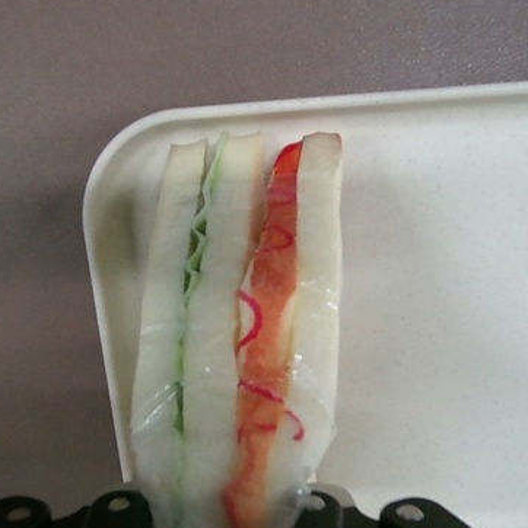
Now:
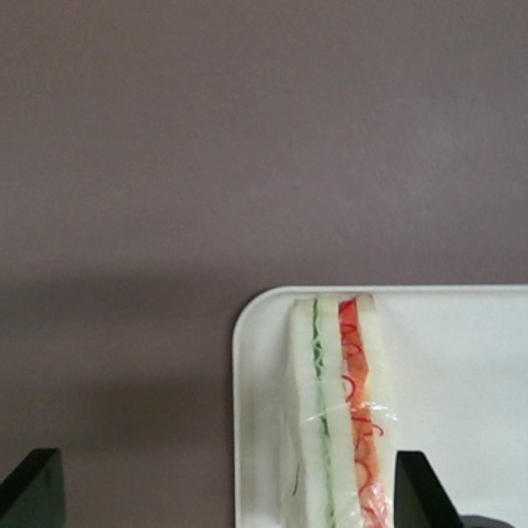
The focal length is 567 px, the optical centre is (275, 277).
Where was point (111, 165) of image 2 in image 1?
out of view
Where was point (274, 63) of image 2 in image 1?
out of view
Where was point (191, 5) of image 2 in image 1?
out of view
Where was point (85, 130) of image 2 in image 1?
out of view
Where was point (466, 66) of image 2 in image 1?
out of view
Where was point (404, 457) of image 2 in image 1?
on the gripper
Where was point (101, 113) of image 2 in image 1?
out of view
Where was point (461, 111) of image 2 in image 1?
out of view
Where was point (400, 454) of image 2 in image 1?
on the gripper
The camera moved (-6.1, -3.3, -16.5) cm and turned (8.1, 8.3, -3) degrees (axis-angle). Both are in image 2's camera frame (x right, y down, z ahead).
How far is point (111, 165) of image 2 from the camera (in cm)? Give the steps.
Same point in image 1: out of view, so can't triangulate
Depth ≈ 33.4 cm
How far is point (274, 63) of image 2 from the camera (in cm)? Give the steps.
Same point in image 1: out of view, so can't triangulate
Depth ≈ 33.1 cm
